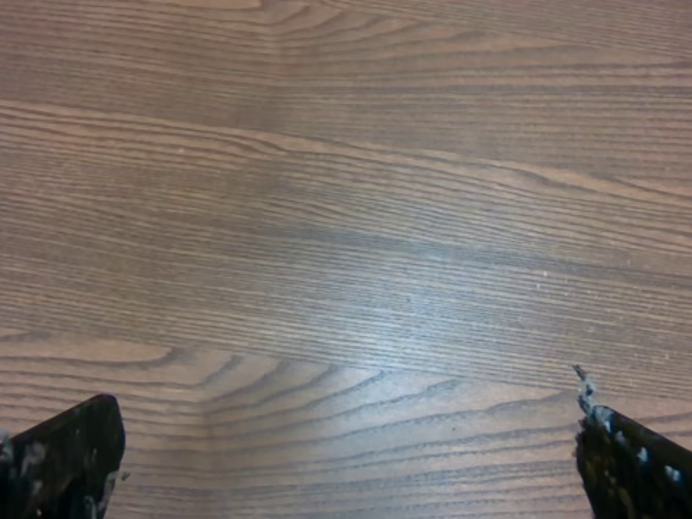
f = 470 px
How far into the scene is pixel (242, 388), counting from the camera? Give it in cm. approx. 29.6 cm
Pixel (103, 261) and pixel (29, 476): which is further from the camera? pixel (103, 261)
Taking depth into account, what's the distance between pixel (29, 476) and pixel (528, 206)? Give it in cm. approx. 33.4 cm
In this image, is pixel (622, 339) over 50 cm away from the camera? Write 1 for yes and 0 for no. 0
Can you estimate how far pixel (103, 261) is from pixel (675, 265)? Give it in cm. approx. 40.3 cm
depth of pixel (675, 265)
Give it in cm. approx. 33.4 cm
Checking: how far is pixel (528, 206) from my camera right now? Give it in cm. approx. 34.2 cm
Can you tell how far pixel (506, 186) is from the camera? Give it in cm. approx. 34.5 cm
